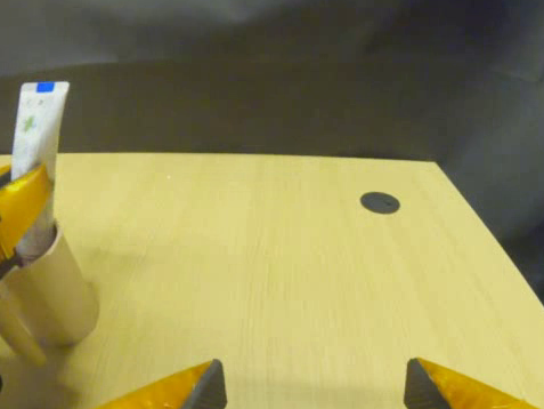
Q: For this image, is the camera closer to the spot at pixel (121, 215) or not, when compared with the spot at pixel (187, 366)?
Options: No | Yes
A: No
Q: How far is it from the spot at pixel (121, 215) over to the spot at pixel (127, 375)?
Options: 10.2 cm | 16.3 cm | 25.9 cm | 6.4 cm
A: 25.9 cm
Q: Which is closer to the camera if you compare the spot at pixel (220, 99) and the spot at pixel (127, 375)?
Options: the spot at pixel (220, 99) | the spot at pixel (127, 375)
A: the spot at pixel (127, 375)
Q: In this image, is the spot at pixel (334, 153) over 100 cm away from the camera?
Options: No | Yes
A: No
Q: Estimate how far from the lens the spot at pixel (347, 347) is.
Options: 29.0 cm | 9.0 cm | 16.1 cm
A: 29.0 cm
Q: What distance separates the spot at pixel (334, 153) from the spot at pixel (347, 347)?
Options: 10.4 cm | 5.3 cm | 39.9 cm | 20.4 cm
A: 39.9 cm
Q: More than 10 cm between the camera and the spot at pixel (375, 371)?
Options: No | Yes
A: Yes
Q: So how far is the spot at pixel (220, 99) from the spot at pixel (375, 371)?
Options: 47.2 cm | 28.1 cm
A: 47.2 cm
